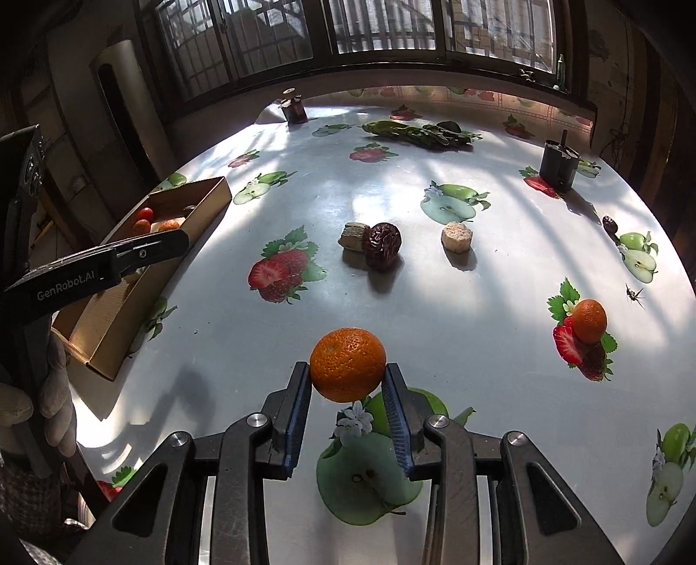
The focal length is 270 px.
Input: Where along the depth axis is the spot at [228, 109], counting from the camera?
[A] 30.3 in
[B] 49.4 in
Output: [B]
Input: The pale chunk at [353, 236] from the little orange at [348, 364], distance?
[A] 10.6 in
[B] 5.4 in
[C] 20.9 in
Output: [B]
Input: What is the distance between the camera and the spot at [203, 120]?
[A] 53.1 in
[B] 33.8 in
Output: [A]
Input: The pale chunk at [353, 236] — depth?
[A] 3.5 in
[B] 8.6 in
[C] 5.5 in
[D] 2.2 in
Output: [B]
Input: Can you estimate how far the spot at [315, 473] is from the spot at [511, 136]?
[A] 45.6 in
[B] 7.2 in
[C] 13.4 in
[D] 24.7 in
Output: [D]
